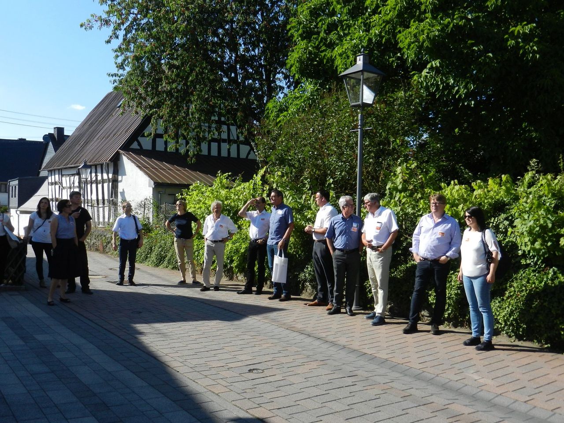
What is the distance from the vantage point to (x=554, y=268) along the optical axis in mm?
6574

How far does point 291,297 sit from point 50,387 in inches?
222

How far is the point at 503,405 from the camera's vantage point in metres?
4.82

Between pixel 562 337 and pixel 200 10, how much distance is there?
747 inches

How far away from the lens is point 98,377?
5.37 meters

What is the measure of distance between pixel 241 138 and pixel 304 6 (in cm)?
1241

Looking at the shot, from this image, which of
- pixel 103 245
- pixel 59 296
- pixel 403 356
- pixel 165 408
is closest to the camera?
pixel 165 408

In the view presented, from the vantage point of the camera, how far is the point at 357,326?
7.78 metres

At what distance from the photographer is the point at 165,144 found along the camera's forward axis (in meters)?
29.0

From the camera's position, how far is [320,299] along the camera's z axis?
9258mm

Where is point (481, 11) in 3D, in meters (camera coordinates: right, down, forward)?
(4.68, -4.69, 13.07)

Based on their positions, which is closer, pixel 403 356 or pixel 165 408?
pixel 165 408

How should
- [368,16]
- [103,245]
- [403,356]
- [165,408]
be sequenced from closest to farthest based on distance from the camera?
[165,408]
[403,356]
[368,16]
[103,245]

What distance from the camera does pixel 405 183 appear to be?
9258mm

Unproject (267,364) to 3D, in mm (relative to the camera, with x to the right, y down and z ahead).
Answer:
(-154, 1642, 5980)

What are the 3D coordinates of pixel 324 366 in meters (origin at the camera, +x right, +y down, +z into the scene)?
(0.45, 1.66, 5.97)

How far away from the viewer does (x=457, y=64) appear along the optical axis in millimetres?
12633

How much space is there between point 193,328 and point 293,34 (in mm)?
13482

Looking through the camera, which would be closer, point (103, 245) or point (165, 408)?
point (165, 408)

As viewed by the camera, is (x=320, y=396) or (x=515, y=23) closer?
(x=320, y=396)

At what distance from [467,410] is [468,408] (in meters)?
0.05

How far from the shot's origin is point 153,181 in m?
24.8

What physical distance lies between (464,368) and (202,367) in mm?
2727
